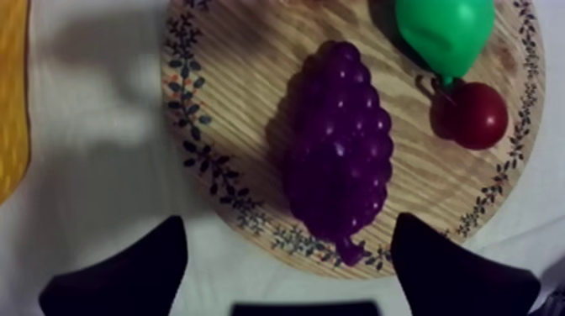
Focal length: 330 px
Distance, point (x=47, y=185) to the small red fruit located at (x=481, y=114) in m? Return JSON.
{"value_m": 0.323}
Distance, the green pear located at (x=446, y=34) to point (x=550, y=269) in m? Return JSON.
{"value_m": 0.390}
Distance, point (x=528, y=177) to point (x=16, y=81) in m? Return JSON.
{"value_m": 0.452}
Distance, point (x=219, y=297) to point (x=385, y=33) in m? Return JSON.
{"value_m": 0.241}
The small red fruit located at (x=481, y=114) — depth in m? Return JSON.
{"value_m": 0.191}
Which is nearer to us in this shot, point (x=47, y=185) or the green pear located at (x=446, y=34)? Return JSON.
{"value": "green pear located at (x=446, y=34)"}
